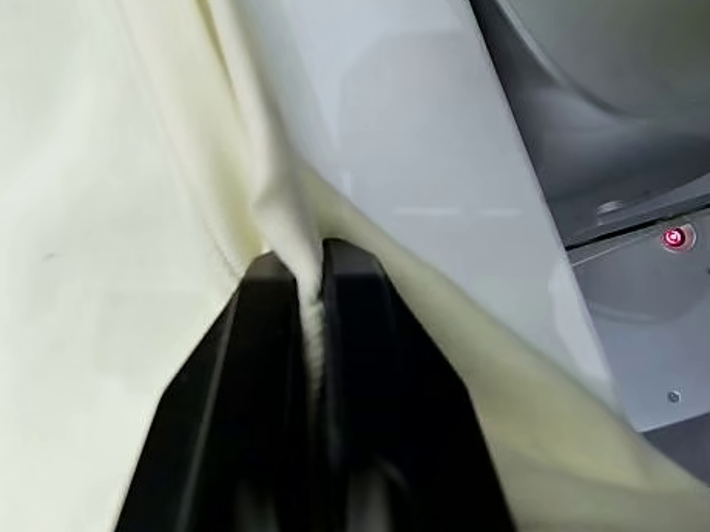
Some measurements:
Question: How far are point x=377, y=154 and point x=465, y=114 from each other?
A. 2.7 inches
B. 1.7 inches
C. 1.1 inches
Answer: C.

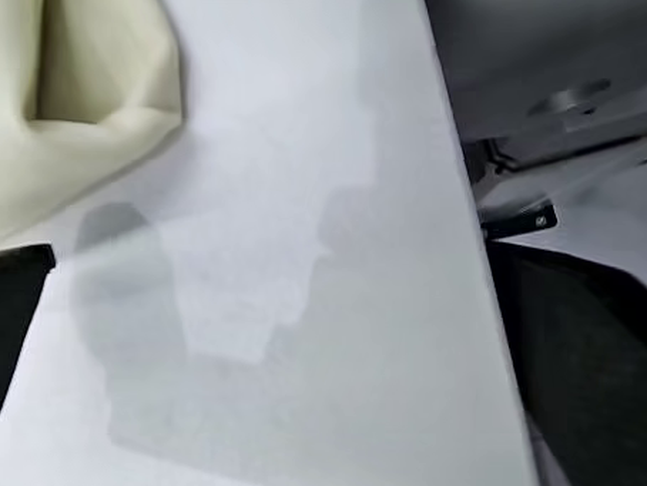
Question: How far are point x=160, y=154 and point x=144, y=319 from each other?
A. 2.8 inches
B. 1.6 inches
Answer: B.

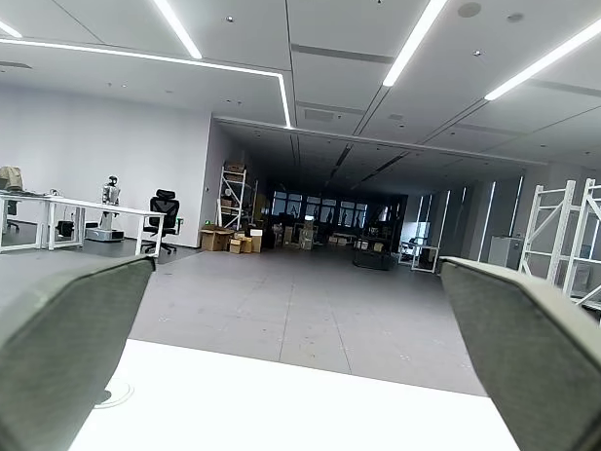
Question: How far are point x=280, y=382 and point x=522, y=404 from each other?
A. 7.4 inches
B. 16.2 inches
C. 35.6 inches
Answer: B.

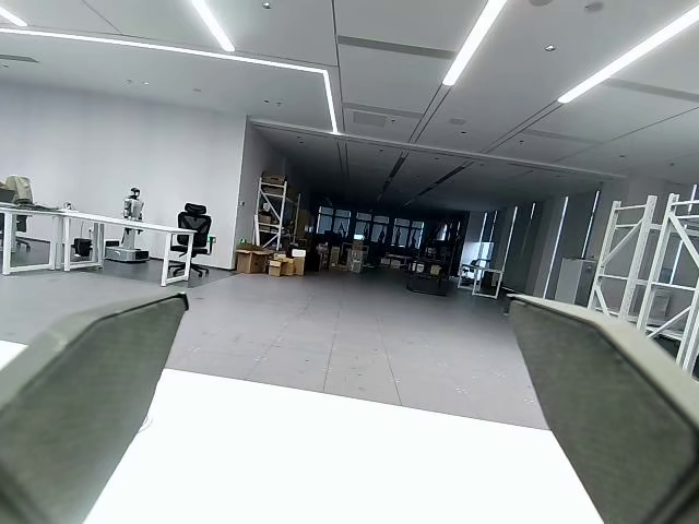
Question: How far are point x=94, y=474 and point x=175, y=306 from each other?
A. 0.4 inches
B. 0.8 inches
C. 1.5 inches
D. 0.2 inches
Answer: C.

